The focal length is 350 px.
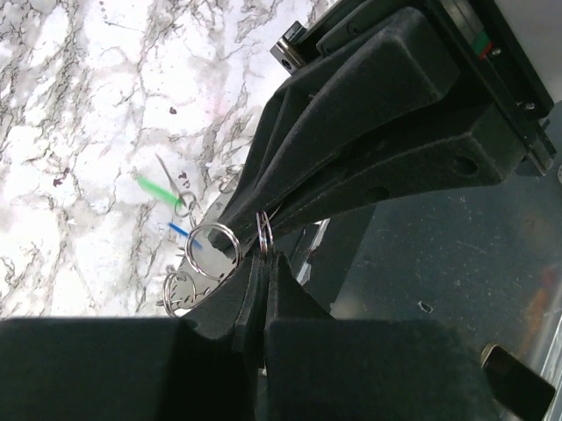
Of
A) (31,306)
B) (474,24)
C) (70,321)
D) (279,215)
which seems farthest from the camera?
(31,306)

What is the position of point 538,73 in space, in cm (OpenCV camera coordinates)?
(7.0, -3.9, 9.3)

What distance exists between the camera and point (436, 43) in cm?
8.3

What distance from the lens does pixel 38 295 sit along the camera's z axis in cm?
37.3

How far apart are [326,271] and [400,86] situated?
0.388m

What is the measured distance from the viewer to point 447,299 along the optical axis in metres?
0.508

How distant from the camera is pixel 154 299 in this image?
405 mm

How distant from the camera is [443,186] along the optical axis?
0.357ft

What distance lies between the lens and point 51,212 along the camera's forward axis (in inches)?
14.88

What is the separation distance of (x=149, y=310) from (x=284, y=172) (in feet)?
1.119

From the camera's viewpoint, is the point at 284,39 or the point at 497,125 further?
the point at 284,39

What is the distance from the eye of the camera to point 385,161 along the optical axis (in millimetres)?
112

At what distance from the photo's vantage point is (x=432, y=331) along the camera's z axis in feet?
0.107

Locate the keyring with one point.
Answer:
(263, 230)

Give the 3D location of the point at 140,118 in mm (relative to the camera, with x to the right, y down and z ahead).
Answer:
(-169, -113, 404)

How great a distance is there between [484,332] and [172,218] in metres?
0.488

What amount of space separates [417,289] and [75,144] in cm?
48.0

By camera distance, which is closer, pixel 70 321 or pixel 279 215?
pixel 70 321
